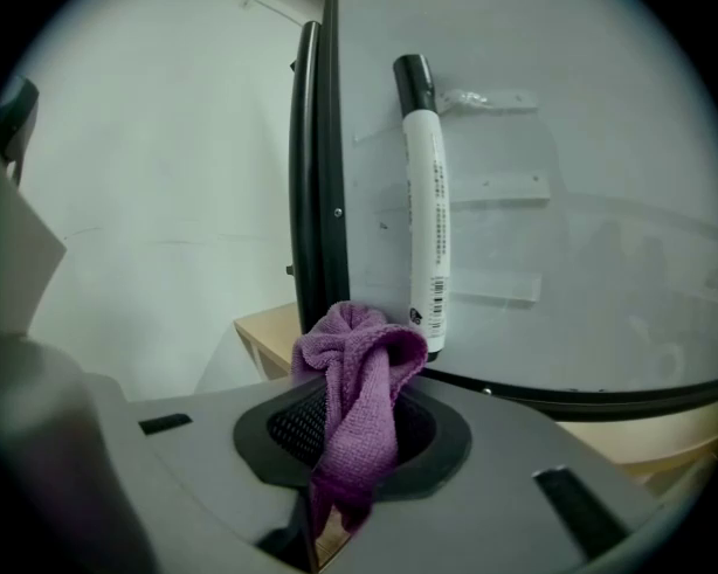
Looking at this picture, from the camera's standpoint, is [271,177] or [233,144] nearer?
[233,144]

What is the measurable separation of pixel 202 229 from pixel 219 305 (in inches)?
7.67

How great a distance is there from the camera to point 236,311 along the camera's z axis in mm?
426

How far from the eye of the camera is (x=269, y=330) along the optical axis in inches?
15.28

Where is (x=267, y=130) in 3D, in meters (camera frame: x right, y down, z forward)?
(-0.290, -0.491, 0.404)

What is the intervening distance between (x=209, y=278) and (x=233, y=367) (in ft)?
0.85

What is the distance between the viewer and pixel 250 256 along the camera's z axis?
17.49 inches

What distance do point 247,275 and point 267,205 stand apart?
214 millimetres

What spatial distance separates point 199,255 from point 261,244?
0.17 metres

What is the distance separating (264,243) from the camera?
473 mm

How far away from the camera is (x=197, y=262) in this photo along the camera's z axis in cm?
33.3

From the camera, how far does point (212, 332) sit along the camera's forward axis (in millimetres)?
374

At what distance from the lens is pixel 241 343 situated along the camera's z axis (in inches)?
17.34

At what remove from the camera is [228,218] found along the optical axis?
0.38m

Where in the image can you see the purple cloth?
(364, 348)

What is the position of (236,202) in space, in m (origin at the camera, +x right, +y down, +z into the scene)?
(-0.327, -0.224, 0.389)
